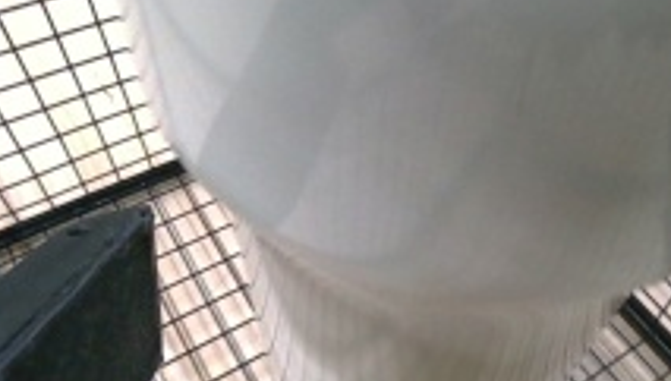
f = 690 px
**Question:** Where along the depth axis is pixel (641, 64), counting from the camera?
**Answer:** 50 millimeters or so.

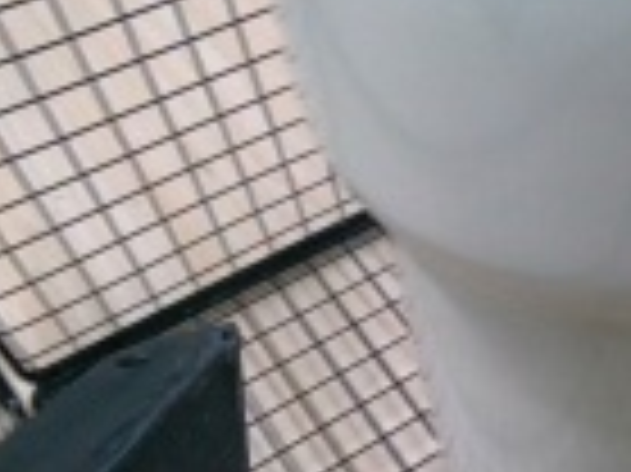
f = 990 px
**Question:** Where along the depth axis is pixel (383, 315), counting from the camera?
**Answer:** 316 millimeters or so.

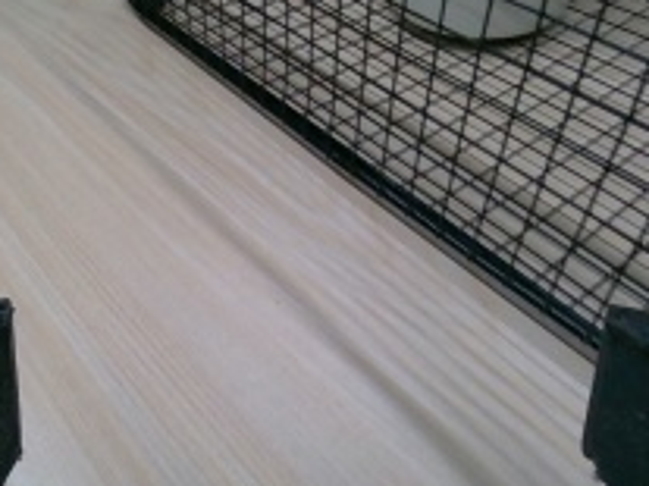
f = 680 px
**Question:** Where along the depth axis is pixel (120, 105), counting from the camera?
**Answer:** 278 millimeters or so.

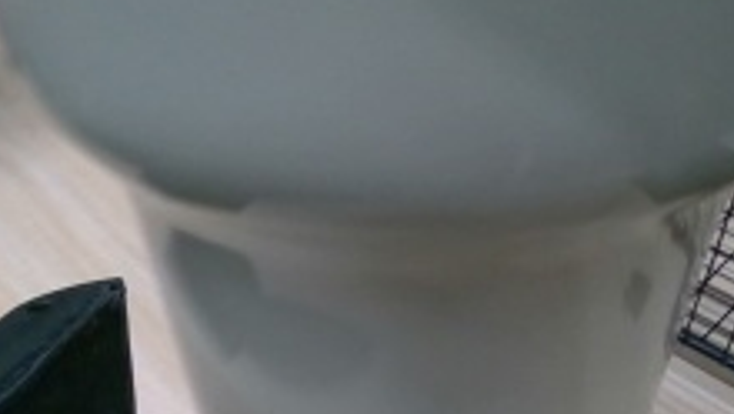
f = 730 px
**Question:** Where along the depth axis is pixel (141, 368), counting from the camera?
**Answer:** 237 millimeters or so.

